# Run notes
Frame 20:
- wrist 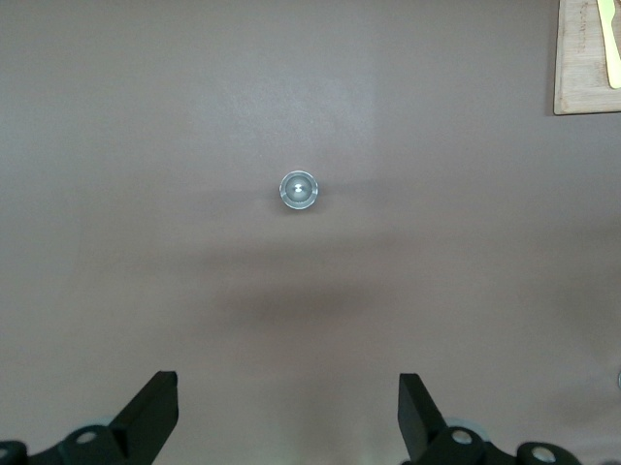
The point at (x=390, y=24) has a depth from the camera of 54.4 centimetres.
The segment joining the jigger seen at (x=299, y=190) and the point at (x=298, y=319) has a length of 24.0 centimetres.
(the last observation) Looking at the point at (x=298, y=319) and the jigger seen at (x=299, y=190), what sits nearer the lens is the jigger seen at (x=299, y=190).
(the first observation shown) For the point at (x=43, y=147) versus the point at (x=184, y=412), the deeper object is the point at (x=184, y=412).
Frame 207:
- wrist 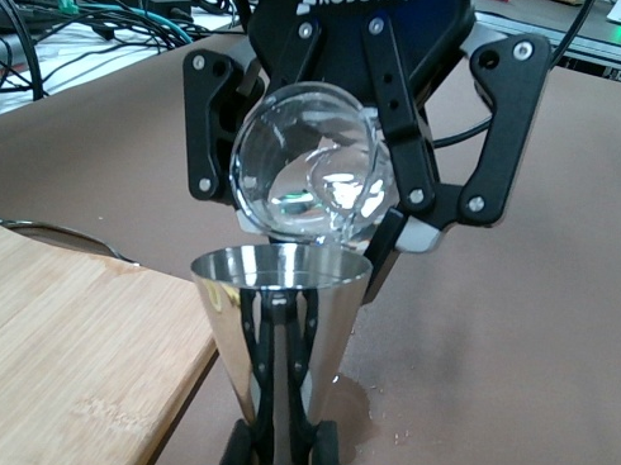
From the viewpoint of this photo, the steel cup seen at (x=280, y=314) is 11.1 centimetres away.
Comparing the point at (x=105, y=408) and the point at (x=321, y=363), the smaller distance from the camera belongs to the point at (x=321, y=363).
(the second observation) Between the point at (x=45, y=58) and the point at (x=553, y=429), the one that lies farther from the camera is the point at (x=45, y=58).
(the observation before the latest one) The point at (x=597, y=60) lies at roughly 54.8 centimetres from the camera.
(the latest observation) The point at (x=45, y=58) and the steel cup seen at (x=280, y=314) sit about 60.9 centimetres from each other.
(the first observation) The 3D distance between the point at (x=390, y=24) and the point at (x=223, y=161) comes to 31.7 centimetres.
